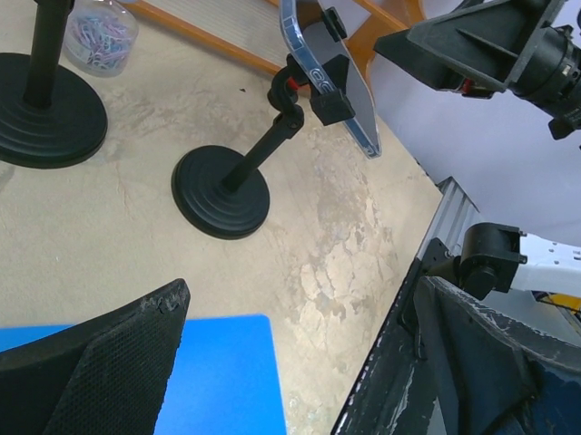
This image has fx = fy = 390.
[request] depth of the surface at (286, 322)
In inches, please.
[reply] 16.7
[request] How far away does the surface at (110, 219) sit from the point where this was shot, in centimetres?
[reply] 36.8
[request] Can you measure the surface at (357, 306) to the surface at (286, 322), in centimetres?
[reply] 11.1
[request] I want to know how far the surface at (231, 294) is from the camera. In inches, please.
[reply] 15.8
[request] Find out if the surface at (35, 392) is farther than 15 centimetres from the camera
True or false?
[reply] false
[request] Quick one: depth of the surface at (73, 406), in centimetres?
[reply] 8.6
